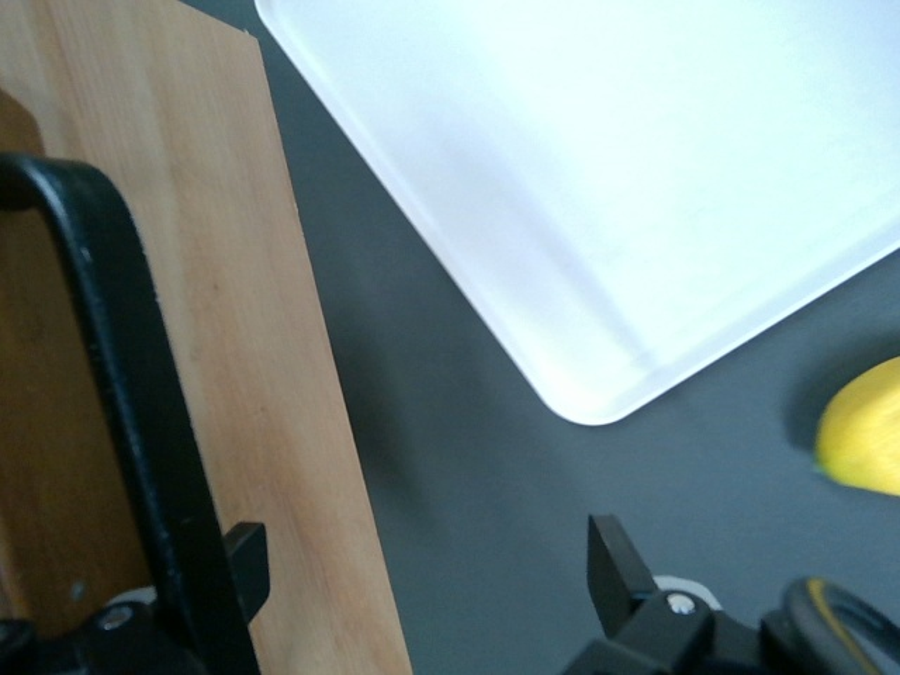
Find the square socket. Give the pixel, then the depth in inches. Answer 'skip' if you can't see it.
skip
Need to align with the handle located at column 127, row 380: what's my horizontal and vertical correction? Tell me briefly. Answer 'skip' if you can't see it.
It needs 1.8 inches left and 2.1 inches up.
Locate a beige tray and estimate the distance from the camera (inches). Answer 'skip' if you can't see it.
column 633, row 169, 11.9 inches
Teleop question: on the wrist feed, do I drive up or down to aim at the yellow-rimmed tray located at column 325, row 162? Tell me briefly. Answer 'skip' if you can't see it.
skip
